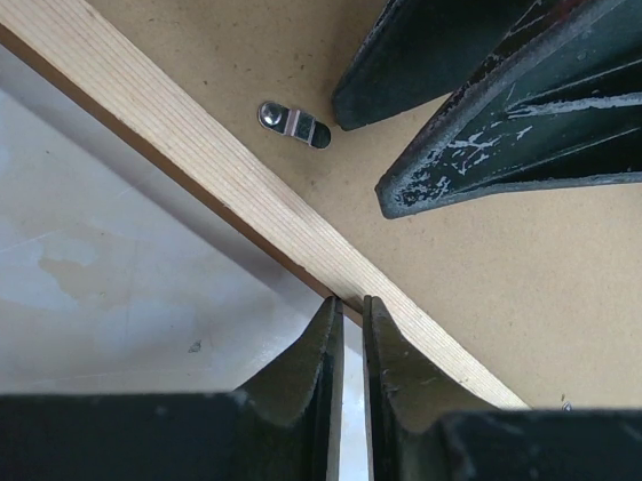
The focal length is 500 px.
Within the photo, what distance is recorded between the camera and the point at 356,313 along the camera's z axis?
152 mm

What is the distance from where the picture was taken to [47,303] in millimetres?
126

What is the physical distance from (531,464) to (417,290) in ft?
0.467

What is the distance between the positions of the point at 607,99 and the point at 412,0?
51 millimetres

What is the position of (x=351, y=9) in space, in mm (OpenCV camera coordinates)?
(9, -67, 144)

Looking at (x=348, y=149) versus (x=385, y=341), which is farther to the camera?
(x=348, y=149)

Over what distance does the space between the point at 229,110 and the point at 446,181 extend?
0.058m

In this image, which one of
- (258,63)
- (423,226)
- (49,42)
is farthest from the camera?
(423,226)

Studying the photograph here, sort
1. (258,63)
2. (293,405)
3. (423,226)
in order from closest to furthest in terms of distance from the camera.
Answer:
1. (293,405)
2. (258,63)
3. (423,226)

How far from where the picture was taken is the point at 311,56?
13.9 centimetres

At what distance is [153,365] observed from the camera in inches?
5.54

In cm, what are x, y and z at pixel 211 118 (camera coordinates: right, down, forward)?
(-2.6, -2.9, 12.0)

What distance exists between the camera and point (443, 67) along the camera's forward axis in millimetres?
136

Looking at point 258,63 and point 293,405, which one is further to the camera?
point 258,63

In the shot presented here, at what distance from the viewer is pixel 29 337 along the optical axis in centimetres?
12.5

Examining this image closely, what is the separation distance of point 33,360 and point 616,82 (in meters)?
0.149

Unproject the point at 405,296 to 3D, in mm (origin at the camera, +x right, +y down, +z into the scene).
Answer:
(28, 18, 159)

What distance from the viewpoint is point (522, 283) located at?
0.202 meters

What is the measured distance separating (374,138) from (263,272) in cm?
5.4

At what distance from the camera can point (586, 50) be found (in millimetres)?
94

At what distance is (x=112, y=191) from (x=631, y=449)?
127mm

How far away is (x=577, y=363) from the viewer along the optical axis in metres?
0.233

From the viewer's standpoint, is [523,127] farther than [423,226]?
No
